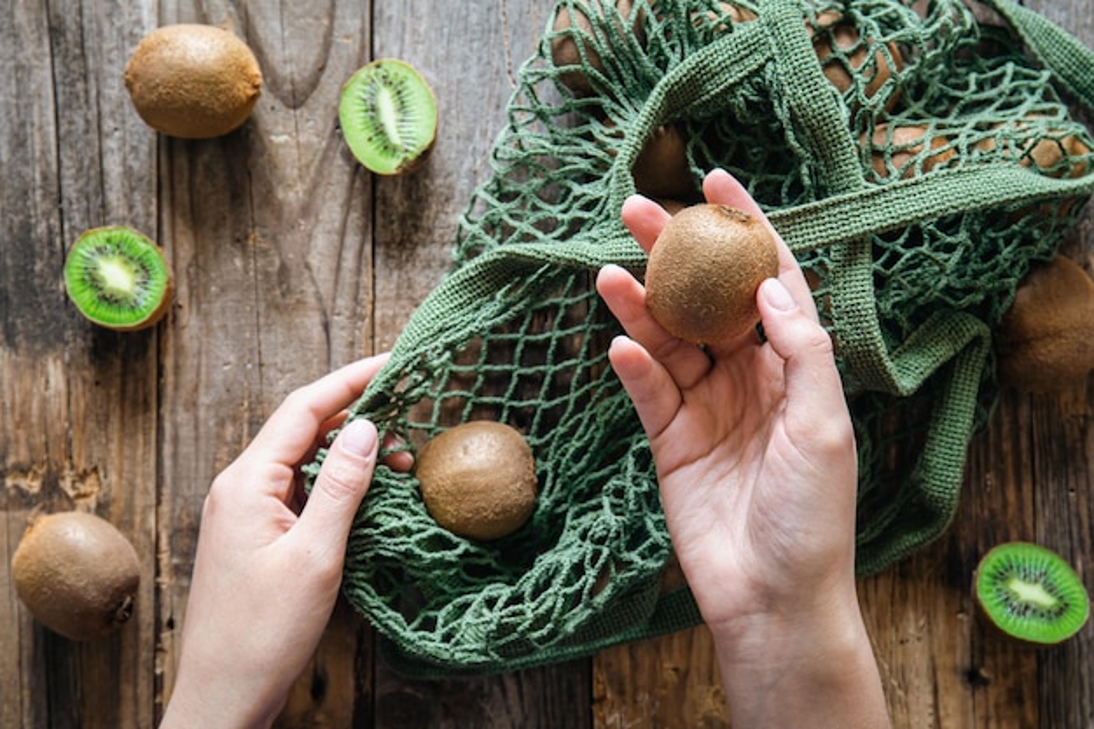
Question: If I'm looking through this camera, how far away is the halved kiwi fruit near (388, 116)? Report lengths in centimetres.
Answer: ~73.7 cm

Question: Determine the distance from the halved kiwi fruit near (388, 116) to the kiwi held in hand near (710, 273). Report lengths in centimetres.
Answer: ~20.9 cm

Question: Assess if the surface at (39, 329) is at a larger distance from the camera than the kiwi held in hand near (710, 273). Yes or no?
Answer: yes

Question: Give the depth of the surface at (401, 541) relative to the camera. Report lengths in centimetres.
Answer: ~68.7 cm

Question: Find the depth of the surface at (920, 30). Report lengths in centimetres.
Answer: ~70.3 cm

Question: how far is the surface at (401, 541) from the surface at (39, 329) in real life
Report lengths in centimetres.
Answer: ~21.8 cm

